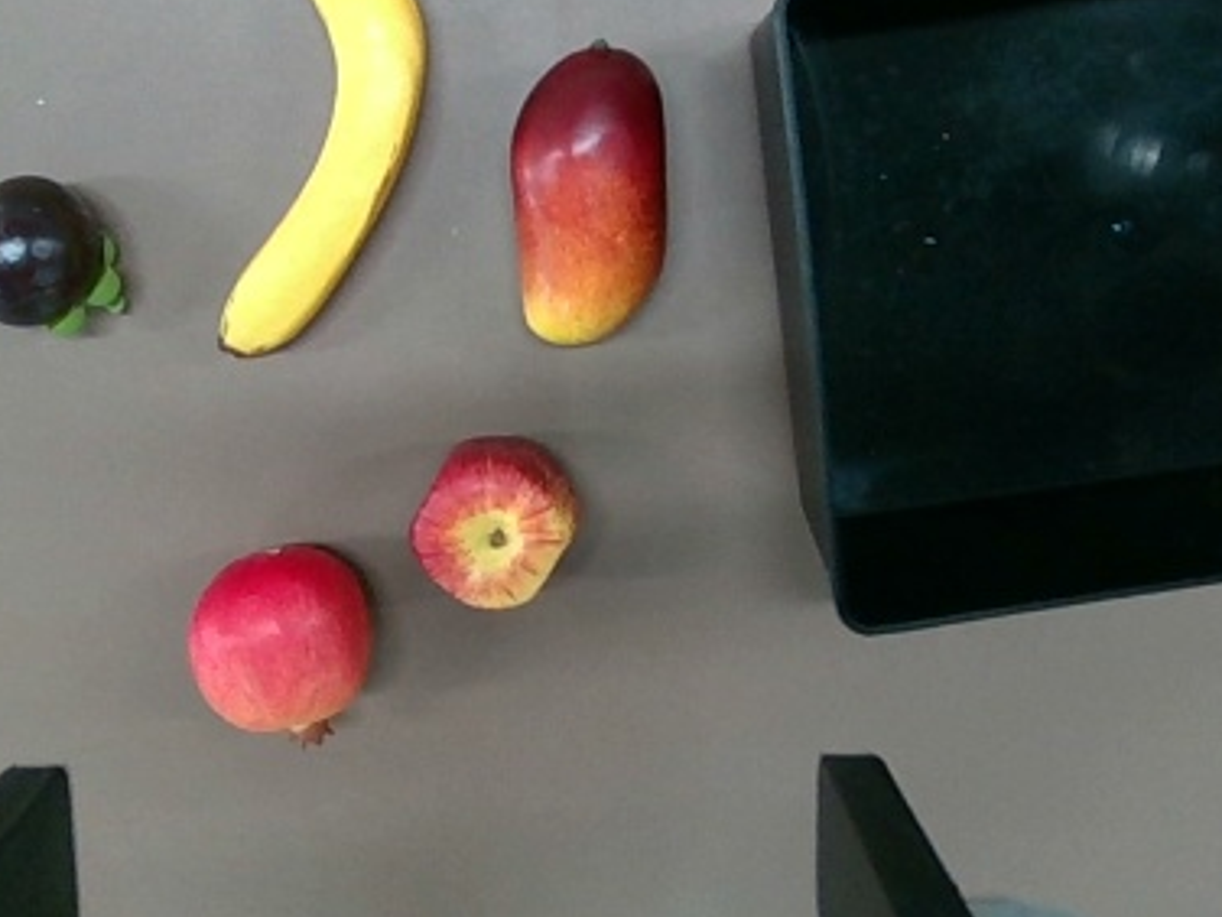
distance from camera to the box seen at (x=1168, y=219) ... 55 cm.
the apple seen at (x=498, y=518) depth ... 51 cm.
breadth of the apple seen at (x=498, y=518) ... 6 cm.
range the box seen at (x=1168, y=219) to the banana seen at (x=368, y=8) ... 35 cm.
